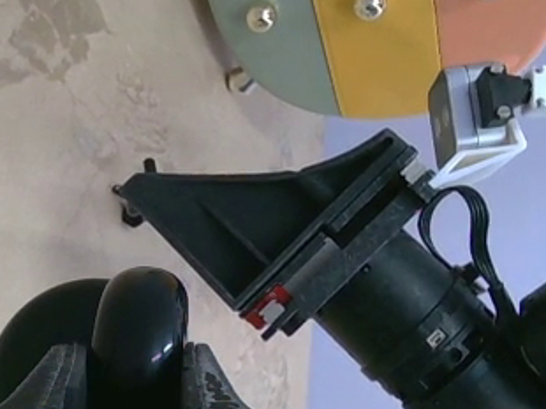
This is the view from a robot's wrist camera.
What's the as-the-crow-flies distance from the spot at pixel <23, 344> to the spot at pixel <25, 214>? (in cm) Answer: 21.0 centimeters
Tell me how far it is between the spot at pixel <279, 27> and the spot at pixel <22, 268>. (in cm) Answer: 27.4 centimeters
What is the depth value of the spot at pixel <279, 27>? (in cm) Answer: 51.9 centimeters
